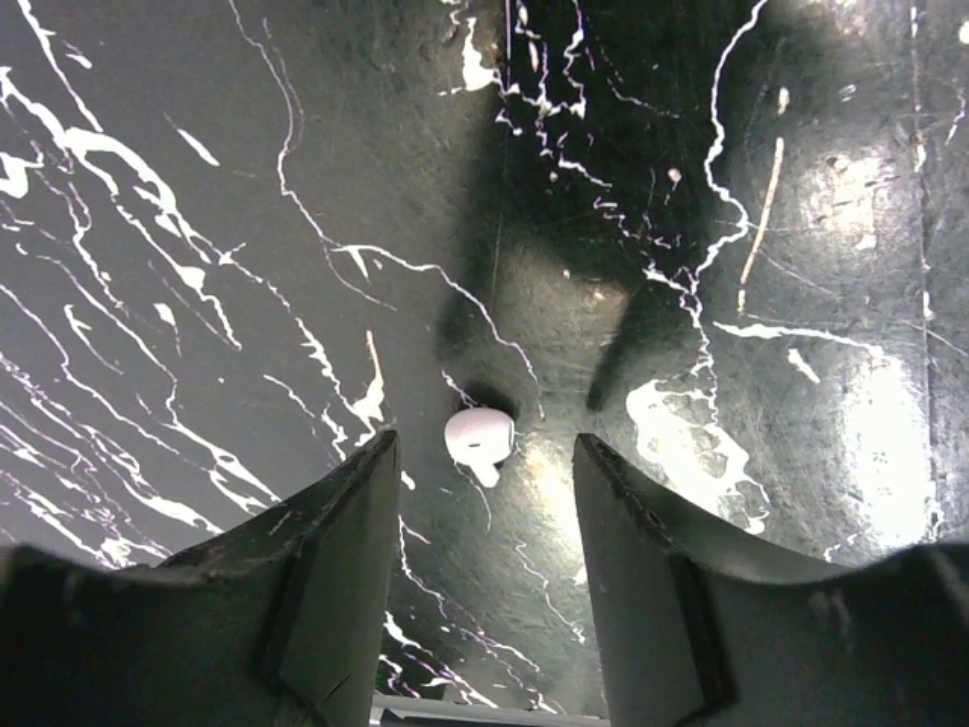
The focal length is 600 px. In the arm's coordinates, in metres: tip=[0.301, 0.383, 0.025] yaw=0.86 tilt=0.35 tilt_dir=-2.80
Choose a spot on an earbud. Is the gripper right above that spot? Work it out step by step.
Earbud: at (479, 435)
Going straight down, the gripper lands at: (489, 433)
Gap right in the picture ~ -0.002 m
Gap up in the picture ~ -0.001 m
Picture right, in the arm's axes = (cos(yaw), sin(yaw)) = (cos(0.86), sin(0.86)) = (0.652, 0.758)
Picture up, in the arm's axes = (-sin(yaw), cos(yaw)) = (-0.758, 0.652)
Move = gap right * picture right + gap up * picture up = -0.002 * (0.652, 0.758) + (-0.001) * (-0.758, 0.652) = (-0.001, -0.002) m
Target = tip + move = (0.301, 0.383) + (-0.001, -0.002) = (0.300, 0.381) m
Length of the move = sqrt((-0.001)**2 + (-0.002)**2) = 0.002 m
Lined up (within 0.02 m)? 0.002 < 0.02, so yes
